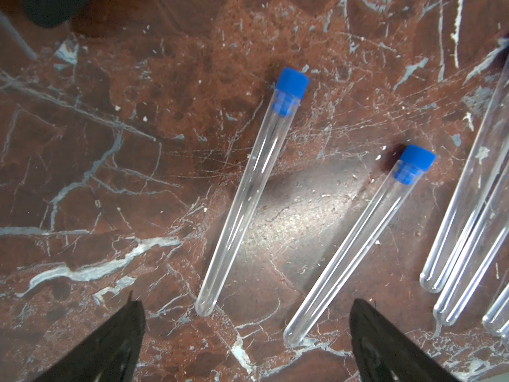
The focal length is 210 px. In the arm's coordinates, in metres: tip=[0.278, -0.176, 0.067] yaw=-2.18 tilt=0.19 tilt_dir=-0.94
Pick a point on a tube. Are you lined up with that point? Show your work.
Tube: at (487, 147)
Where the gripper would land: (240, 242)
Gap right in the picture ≈ 0.157 m
Gap up in the picture ≈ 0.060 m
Picture right, in the arm's axes = (cos(yaw), sin(yaw)) = (cos(-2.18), sin(-2.18)) = (-0.572, -0.820)
Picture up, in the arm's axes = (-sin(yaw), cos(yaw)) = (0.820, -0.572)
Move = gap right × picture right + gap up × picture up = 0.157 × (-0.572, -0.820) + 0.060 × (0.820, -0.572) = (-0.041, -0.163) m
New position = tip + move = (0.278, -0.176) + (-0.041, -0.163) = (0.237, -0.339) m
Distance to move = √((-0.041)² + (-0.163)²) = 0.168 m
Lined up (within 0.02 m)? 0.168 ≥ 0.02, so no
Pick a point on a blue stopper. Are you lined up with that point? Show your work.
Blue stopper: at (292, 84)
Where the gripper would land: (240, 242)
Gap right in the picture ≈ 0.026 m
Gap up in the picture ≈ 0.092 m
Picture right, in the arm's axes = (cos(yaw), sin(yaw)) = (cos(-2.18), sin(-2.18)) = (-0.572, -0.820)
Picture up, in the arm's axes = (-sin(yaw), cos(yaw)) = (0.820, -0.572)
Move = gap right × picture right + gap up × picture up = 0.026 × (-0.572, -0.820) + 0.092 × (0.820, -0.572) = (0.061, -0.074) m
New position = tip + move = (0.278, -0.176) + (0.061, -0.074) = (0.339, -0.250) m
Distance to move = √(0.061² + (-0.074)²) = 0.096 m
Lined up (within 0.02 m)? 0.096 ≥ 0.02, so no
